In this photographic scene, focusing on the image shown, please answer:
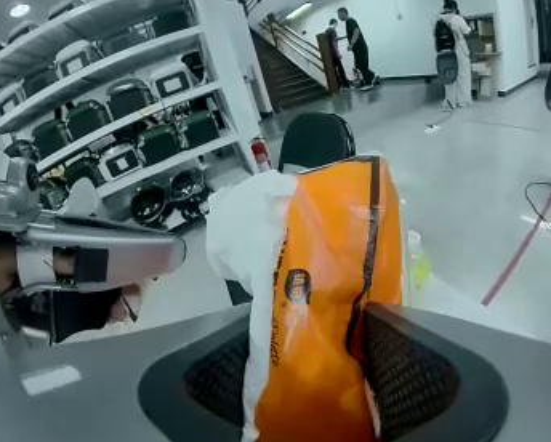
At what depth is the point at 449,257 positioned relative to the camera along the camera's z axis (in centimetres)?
96.3

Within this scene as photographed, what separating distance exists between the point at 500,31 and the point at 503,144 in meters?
2.248

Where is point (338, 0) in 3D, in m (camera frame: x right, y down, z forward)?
(1.220, -4.899, 3.948)

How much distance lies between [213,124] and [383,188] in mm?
1900

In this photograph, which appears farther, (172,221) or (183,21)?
(172,221)

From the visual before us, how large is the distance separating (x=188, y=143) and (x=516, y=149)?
104.80 inches

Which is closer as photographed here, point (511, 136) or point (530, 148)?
point (530, 148)

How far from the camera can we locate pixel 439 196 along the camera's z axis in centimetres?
131.5

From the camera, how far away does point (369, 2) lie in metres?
3.385

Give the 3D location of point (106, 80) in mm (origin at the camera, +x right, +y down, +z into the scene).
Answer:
(-1456, -1084, 1663)

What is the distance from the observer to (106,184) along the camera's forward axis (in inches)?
68.13

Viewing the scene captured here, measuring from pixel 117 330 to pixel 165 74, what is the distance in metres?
1.686

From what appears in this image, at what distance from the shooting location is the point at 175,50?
1.677m

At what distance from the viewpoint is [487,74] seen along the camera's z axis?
209.7 centimetres

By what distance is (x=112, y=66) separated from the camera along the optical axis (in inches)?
54.14

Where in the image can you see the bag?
[324, 327]

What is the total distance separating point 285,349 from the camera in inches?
3.44

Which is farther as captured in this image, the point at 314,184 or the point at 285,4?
the point at 285,4
